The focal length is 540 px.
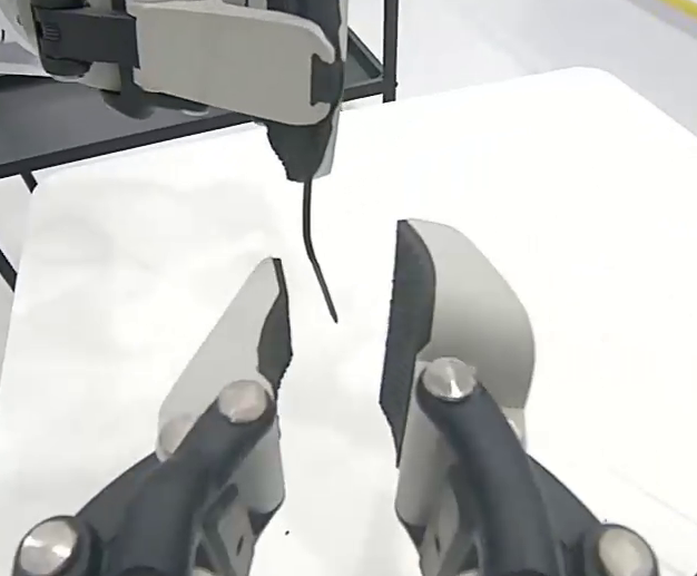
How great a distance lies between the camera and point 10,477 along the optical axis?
30.2 centimetres

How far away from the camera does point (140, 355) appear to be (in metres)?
0.346

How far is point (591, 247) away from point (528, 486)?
34.8 centimetres

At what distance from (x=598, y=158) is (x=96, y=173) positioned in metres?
0.421

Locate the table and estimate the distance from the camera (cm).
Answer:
(661, 259), 37.8 cm

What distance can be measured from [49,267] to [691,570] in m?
0.421

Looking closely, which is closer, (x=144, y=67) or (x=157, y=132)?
(x=144, y=67)

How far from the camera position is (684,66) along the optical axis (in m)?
1.474

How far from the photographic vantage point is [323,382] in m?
0.332

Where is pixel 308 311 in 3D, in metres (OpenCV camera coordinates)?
(-0.027, 0.016, 0.361)

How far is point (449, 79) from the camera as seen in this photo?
1388 mm

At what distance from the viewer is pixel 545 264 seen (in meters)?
0.378

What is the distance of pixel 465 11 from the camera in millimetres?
1656

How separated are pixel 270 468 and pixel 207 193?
1.223ft

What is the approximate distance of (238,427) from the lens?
8.6 cm

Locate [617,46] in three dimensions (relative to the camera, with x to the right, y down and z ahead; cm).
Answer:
(79.5, -70.8, 151.9)

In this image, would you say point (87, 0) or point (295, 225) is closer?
point (87, 0)

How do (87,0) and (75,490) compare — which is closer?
(87,0)
